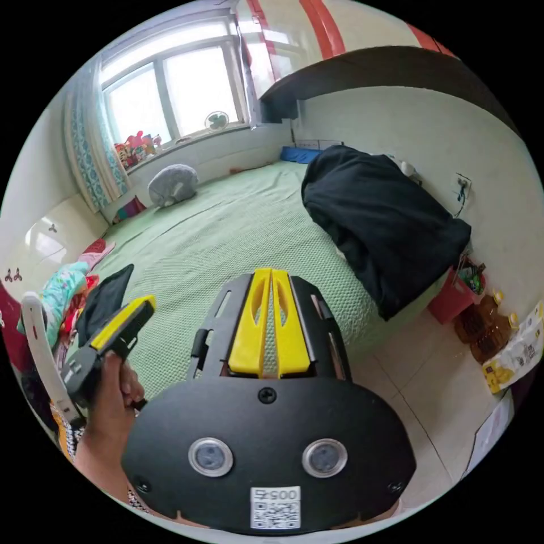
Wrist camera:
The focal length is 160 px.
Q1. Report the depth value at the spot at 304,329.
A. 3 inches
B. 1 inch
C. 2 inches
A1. A

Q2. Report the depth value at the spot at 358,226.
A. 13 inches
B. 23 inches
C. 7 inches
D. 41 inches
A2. C

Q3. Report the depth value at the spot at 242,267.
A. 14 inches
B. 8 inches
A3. A

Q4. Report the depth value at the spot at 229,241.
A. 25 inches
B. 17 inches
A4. B

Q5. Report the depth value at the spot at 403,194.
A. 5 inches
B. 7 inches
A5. B

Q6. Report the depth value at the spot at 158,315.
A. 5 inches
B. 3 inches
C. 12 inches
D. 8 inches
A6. C

